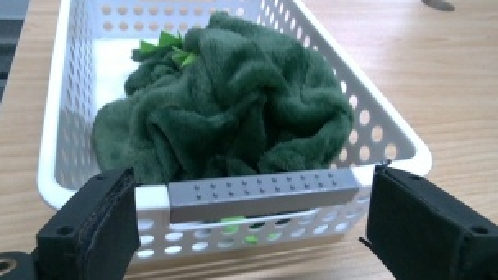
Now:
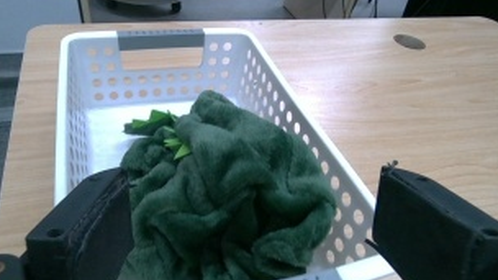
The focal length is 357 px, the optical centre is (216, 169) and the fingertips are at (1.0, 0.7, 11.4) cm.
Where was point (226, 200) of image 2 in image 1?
[233, 102]
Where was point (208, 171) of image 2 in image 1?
[216, 67]
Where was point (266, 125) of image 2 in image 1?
[281, 36]
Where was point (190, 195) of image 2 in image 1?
[195, 95]
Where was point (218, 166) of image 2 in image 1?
[227, 63]
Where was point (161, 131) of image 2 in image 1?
[169, 52]
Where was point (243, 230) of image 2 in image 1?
[250, 142]
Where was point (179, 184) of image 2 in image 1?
[184, 82]
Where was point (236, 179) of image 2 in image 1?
[246, 78]
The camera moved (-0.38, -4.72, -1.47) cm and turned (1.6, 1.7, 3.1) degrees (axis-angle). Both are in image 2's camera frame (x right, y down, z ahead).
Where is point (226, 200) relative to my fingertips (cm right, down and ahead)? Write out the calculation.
In image 1: (233, 102)
Lens distortion: small
Corrected for the turn = (233, 102) rotated by (-1.6, -1.7, -3.1) degrees = (219, 112)
Parallax in y = 112 - 200 = -88 px
Pixels from centre = 112 - 169 = -57 px
Depth = (focal length * move down - pixels from centre * move ahead) / parallax = (357 * (-4.72) - (-57) * (-1.47)) / (-88) = (-1685.04 - 83.79) / (-88) = -1768.83 / (-88) = 20.1 cm
Right of the camera = (x - centre x) * depth / focal length = (226 - 216) * 20.1 / 357 = 0.6 cm
Down from the camera = (y - centre y) * depth / focal length = (200 - 169) * 20.1 / 357 = 1.7 cm
Offset = (right, down, depth) - fingertips = (0.6, 1.7, 20.1) - (1.0, 0.7, 11.4) = (-0.4, 1.0, 8.7) cm
Is that point where the fingertips would close? no
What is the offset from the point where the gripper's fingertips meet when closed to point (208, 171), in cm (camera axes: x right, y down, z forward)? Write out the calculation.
In image 1: (216, 67)
Lens distortion: small
Corrected for the turn = (216, 67) rotated by (-1.6, -1.7, -3.1) degrees = (200, 78)
Parallax in y = 78 - 171 = -93 px
Pixels from centre = 78 - 169 = -91 px
Depth = (focal length * move down - pixels from centre * move ahead) / parallax = (357 * (-4.72) - (-91) * (-1.47)) / (-93) = (-1685.04 - 133.77) / (-93) = -1818.81 / (-93) = 19.6 cm
Right of the camera = (x - centre x) * depth / focal length = (208 - 216) * 19.6 / 357 = -0.4 cm
Down from the camera = (y - centre y) * depth / focal length = (171 - 169) * 19.6 / 357 = 0.1 cm
Offset = (right, down, depth) - fingertips = (-0.4, 0.1, 19.6) - (1.0, 0.7, 11.4) = (-1.4, -0.6, 8.2) cm
Is that point where the fingertips would close? no
